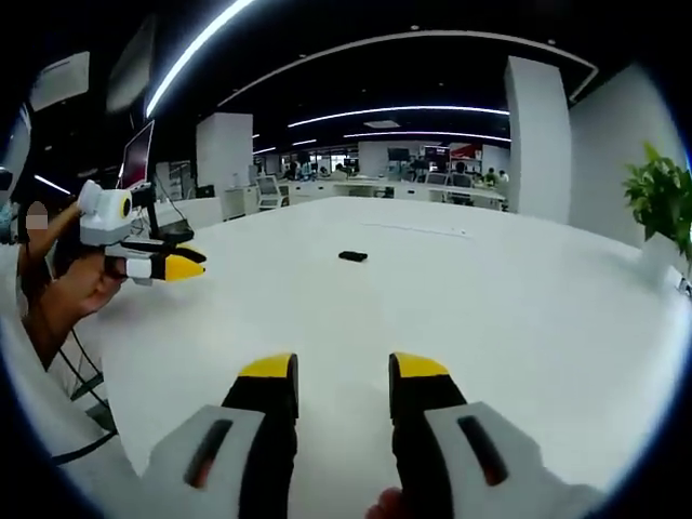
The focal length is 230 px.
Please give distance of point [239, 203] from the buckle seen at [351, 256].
Roughly 439.7 centimeters.

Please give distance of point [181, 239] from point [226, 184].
Roughly 444.7 centimeters.

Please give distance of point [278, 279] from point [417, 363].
Roughly 22.7 centimeters.

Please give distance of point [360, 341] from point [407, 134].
Roughly 578.7 centimeters.

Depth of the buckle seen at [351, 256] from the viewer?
Roughly 33.7 centimeters.

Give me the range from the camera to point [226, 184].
Roughly 410.2 centimeters.

